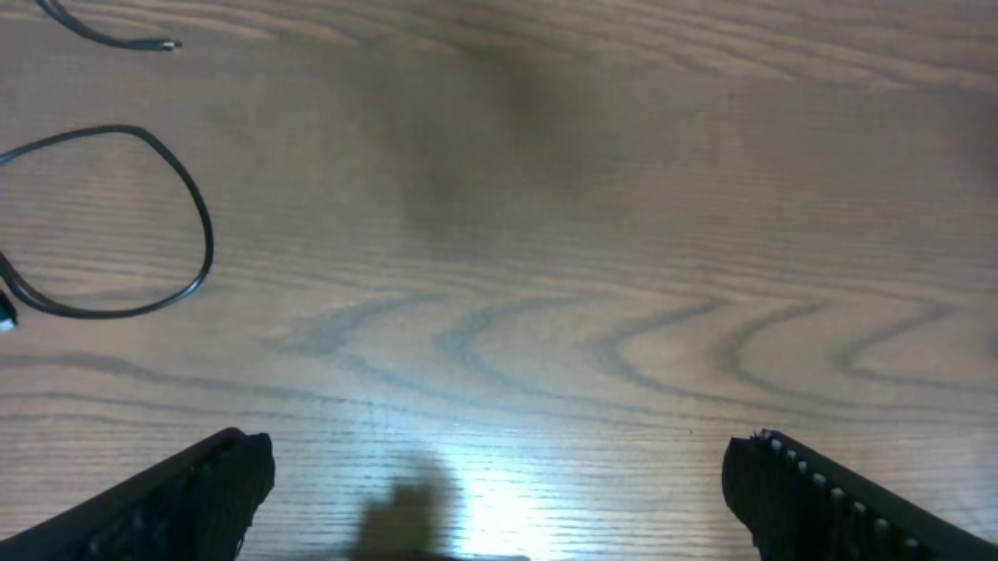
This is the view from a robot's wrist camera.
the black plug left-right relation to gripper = Left
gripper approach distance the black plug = 21.6 cm
